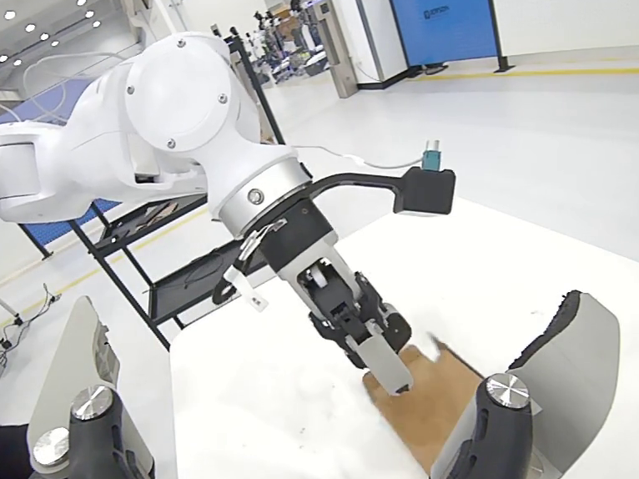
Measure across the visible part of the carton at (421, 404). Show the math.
True size ~ 10.7 cm
Endpoints: (391, 427), (470, 368)
Size in pixels = sqrt((470 - 391)**2 + (427 - 368)**2) = 99 px
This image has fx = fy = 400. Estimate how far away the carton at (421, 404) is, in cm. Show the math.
Distance from the camera = focal length * true size / size in pixels = 400 * 10.7 / 99 = 43.2 cm
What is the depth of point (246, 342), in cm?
64.4
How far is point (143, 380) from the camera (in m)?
1.880
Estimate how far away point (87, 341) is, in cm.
10.4
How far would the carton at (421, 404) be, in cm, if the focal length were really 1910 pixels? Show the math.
Distance from the camera = focal length * true size / size in pixels = 1910 * 10.7 / 99 = 206.4 cm
